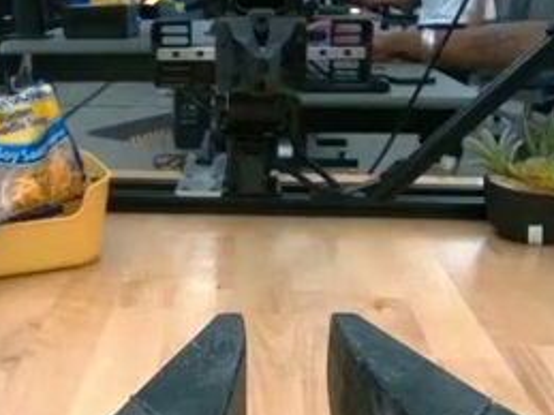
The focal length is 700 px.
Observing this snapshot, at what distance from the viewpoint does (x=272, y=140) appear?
2.489 ft

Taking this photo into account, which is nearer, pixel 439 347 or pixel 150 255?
pixel 439 347

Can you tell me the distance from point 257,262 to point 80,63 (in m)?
0.622

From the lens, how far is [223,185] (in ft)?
2.556

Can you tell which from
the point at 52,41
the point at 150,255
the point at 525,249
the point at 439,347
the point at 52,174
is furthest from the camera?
the point at 52,41

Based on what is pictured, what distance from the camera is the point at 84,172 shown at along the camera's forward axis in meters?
0.612

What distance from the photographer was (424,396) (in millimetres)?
77

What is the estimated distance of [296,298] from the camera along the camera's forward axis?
55.9cm

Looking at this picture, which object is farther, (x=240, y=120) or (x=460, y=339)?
(x=240, y=120)

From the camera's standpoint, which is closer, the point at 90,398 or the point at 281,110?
the point at 90,398

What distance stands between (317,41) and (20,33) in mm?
691

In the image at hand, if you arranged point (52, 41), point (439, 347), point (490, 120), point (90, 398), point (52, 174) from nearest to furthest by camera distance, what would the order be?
1. point (90, 398)
2. point (439, 347)
3. point (52, 174)
4. point (490, 120)
5. point (52, 41)

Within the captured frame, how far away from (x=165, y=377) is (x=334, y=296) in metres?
0.491

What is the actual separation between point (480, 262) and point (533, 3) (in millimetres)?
4292

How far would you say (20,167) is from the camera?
21.26 inches

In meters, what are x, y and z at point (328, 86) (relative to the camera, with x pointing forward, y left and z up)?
(1.145, -0.081, 0.195)

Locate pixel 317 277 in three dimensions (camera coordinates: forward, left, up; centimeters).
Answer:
(60.4, -3.4, -6.1)

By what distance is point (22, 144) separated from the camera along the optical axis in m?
0.539

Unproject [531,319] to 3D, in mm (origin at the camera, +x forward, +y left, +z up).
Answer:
(543, -194, -87)

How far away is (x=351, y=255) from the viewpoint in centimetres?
65.1

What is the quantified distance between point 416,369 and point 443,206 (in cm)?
69.9

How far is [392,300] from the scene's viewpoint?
1.844 ft

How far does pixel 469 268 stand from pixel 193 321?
26.4 cm
